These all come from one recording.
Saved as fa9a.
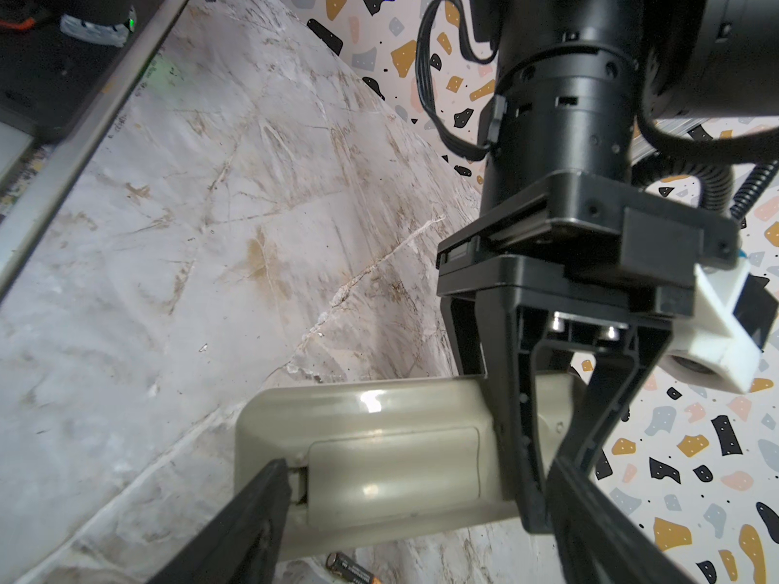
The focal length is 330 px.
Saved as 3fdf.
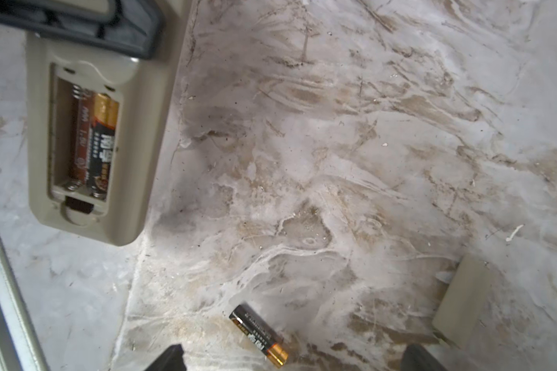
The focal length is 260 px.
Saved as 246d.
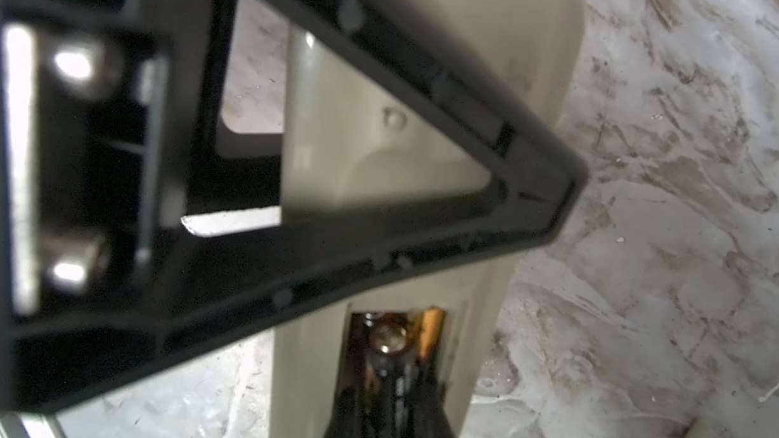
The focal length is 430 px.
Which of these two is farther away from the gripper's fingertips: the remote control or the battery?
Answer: the remote control
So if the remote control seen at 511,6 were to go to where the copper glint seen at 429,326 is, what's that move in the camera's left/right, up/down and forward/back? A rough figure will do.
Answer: left by 1 centimeter, down by 5 centimeters, forward by 2 centimeters
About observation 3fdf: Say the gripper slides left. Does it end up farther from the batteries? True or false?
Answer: false
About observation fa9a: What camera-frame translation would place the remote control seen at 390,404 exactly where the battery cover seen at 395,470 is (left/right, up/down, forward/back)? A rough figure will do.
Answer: right by 0 centimeters, down by 2 centimeters, back by 1 centimeter
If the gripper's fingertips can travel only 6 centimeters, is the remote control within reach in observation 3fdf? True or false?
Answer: false
